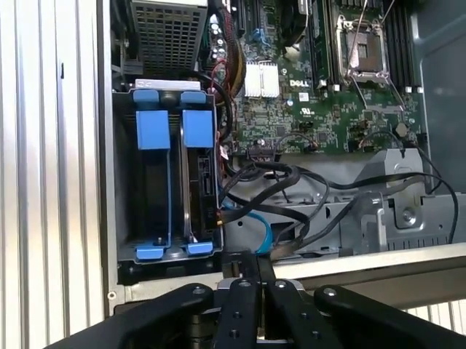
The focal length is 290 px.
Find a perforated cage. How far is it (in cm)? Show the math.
Pixel: (170, 27)
Endpoints: (139, 38), (200, 38)
Span in pixels = 200 - 139 = 61 px
True span ~ 4.9 cm
Depth = focal length * true span / span in pixels = 290 * 4.9 / 61 = 23.3 cm
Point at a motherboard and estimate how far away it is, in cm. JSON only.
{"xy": [332, 110], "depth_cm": 38.1}
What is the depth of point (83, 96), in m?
0.33
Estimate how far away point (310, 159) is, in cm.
38.0
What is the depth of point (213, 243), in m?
0.20
